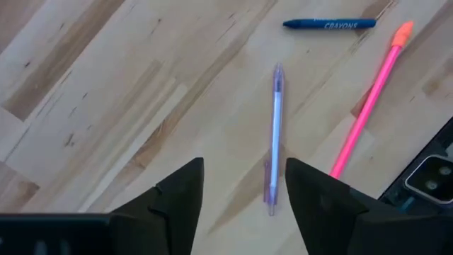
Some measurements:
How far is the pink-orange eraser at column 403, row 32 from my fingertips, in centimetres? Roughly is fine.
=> 23
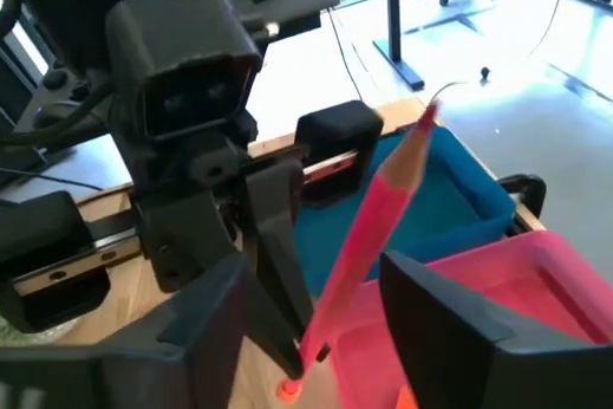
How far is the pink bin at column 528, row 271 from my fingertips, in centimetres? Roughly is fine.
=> 42
